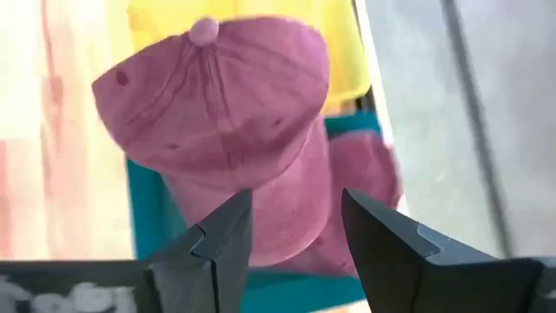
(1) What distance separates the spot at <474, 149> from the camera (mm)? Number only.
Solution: 1402
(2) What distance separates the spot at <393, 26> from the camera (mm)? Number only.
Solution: 1372
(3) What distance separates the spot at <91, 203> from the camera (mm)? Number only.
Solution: 298
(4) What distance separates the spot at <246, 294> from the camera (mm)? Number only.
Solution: 307
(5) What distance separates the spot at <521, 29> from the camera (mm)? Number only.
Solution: 1532
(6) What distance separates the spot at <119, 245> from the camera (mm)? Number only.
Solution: 300
